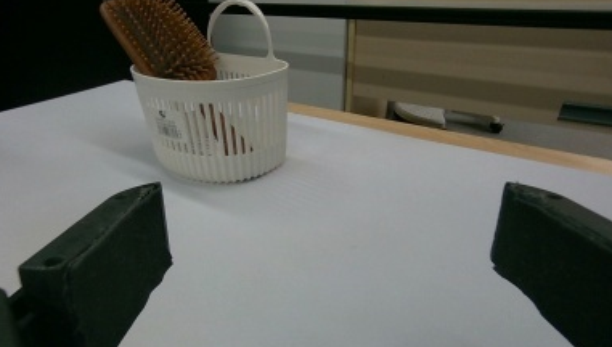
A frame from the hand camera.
Operator: Point to a small white slatted basket.
Robot: (212, 126)
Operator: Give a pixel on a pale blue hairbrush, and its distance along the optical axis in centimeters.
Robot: Not in the image.
Operator: Give a pixel on the brown wooden hairbrush, and its distance along the optical axis in centimeters.
Robot: (158, 32), 34.8 cm
Operator: Find the distance between the surface at (574, 48) and the camera. In centimeters, please. Leave out the unit.
Robot: 112.2
